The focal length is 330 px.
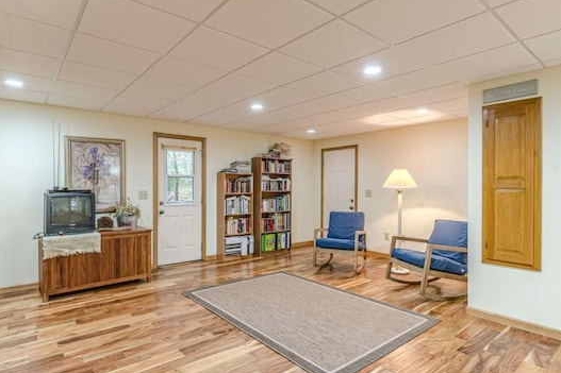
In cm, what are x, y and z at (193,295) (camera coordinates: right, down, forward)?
(-99, 124, 363)

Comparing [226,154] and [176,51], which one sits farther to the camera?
[226,154]

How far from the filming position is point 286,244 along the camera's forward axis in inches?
246

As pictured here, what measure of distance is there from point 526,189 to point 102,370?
12.0 feet

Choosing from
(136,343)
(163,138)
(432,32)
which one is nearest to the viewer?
(432,32)

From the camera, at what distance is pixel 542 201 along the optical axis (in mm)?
2840

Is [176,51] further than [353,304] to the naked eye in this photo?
No

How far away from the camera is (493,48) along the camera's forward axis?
2.39m

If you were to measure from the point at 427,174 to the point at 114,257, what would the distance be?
4657 millimetres

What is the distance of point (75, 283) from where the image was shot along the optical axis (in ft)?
11.8

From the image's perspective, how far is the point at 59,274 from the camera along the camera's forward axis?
3.49 meters

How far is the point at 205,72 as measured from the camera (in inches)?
113

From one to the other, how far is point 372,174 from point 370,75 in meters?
3.15

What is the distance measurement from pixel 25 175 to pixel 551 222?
5.50 meters

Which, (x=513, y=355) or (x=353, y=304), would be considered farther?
(x=353, y=304)

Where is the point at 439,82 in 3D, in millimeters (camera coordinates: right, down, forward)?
(1510, -995, 3160)

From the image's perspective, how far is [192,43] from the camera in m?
2.26

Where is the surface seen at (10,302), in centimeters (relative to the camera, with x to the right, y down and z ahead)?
(-288, 123, 336)

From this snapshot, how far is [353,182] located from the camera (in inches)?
246

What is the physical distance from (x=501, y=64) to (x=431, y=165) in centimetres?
261

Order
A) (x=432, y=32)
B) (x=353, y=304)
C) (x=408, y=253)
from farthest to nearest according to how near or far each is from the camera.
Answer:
(x=408, y=253)
(x=353, y=304)
(x=432, y=32)

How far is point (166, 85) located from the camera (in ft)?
10.5

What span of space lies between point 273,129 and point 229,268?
246cm
